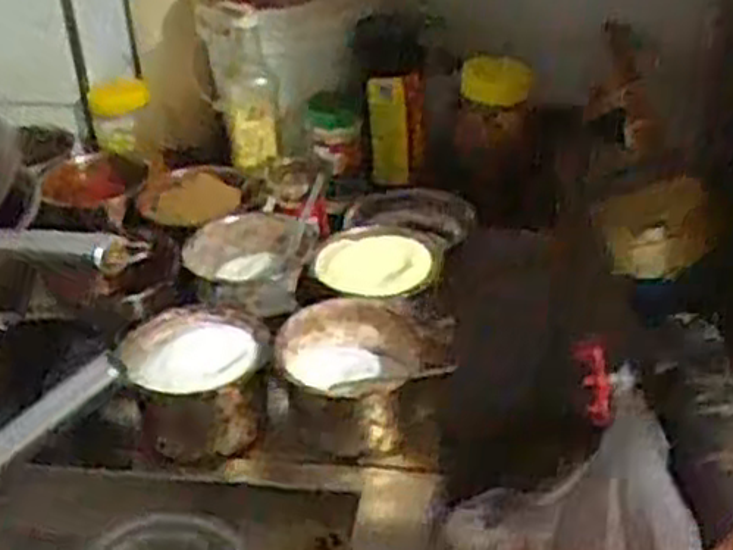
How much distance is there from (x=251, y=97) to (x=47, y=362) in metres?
0.406

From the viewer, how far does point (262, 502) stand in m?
0.920

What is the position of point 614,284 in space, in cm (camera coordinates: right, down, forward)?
(20.5, 0.8, 85.9)

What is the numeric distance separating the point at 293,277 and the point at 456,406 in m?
0.202

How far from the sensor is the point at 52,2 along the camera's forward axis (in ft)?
4.039

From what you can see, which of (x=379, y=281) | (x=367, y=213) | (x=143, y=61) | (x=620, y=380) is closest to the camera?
(x=620, y=380)

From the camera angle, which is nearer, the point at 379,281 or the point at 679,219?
the point at 679,219

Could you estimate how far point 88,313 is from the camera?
987 mm

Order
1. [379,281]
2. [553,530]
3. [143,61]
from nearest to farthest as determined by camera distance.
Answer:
[553,530] → [379,281] → [143,61]

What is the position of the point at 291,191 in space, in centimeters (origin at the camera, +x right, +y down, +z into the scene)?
(-7.9, -8.7, 109.1)

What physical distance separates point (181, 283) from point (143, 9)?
47.2cm

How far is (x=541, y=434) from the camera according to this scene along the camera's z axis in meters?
0.912

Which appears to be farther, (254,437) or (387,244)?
(387,244)

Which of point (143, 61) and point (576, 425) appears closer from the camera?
point (576, 425)

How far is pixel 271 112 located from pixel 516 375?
51.3 cm

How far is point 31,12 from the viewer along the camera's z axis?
1238mm

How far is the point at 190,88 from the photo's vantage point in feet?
4.395

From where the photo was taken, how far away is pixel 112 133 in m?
1.268

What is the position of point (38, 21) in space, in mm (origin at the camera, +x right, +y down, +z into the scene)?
(-394, -305, 1241)

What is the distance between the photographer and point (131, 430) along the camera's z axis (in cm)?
90.3

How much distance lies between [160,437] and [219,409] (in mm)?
59

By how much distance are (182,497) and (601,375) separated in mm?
385

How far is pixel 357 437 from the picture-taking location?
0.903m
